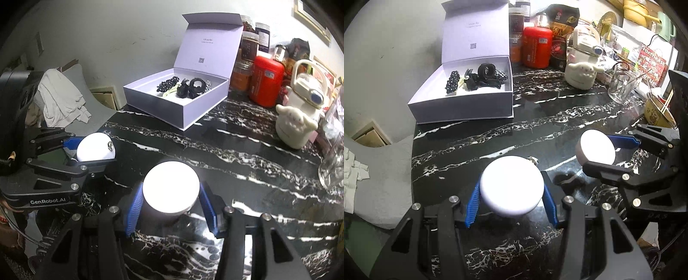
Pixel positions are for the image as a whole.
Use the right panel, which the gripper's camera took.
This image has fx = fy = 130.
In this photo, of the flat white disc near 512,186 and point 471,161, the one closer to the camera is the flat white disc near 512,186.
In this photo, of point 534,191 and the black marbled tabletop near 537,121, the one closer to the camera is point 534,191.
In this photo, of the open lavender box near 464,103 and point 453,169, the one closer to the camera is point 453,169.
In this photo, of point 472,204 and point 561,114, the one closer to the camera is point 472,204.
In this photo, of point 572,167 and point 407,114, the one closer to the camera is point 572,167.
